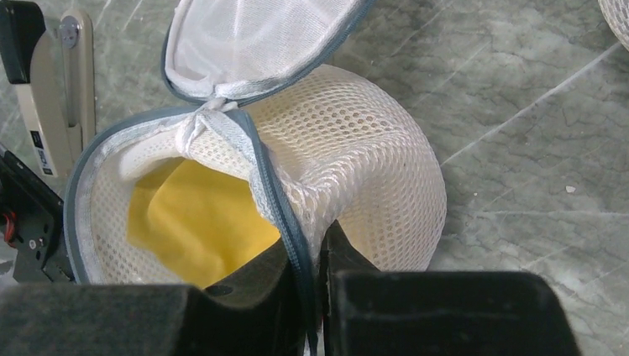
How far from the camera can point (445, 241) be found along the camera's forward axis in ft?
0.725

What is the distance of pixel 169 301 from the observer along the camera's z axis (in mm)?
33

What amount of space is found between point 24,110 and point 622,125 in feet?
1.400

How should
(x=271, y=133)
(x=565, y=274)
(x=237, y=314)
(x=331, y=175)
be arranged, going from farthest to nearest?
1. (x=565, y=274)
2. (x=271, y=133)
3. (x=331, y=175)
4. (x=237, y=314)

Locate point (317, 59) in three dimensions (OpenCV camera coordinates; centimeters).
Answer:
(0.2, -5.3, 16.4)

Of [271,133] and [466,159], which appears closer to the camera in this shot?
[271,133]

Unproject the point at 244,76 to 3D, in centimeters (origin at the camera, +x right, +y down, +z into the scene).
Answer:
(-3.3, -4.8, 17.4)

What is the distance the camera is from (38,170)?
0.397m

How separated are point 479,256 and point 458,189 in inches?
1.66

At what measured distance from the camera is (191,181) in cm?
22.3

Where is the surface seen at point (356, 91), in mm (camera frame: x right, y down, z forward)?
(21, -42, 177)

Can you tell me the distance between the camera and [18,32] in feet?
0.970

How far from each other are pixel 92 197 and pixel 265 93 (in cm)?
11.7

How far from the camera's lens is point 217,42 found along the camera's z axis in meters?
0.192

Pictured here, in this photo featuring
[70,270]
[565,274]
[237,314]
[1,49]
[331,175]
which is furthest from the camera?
[70,270]

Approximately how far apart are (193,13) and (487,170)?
0.625 ft

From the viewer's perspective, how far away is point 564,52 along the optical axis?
0.607 ft

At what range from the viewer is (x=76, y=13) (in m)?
0.336

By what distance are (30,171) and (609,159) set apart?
0.511m

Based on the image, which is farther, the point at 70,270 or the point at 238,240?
the point at 70,270

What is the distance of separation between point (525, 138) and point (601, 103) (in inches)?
1.54

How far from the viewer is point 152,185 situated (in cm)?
22.1

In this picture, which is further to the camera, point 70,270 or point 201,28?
point 70,270
